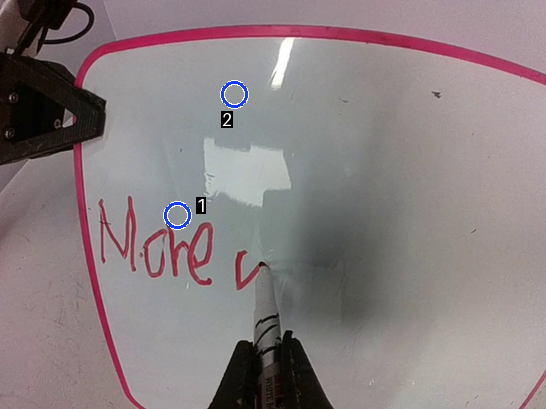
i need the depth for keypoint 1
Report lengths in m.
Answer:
0.145
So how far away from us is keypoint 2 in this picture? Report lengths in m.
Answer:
0.125
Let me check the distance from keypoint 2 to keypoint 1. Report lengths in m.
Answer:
0.066
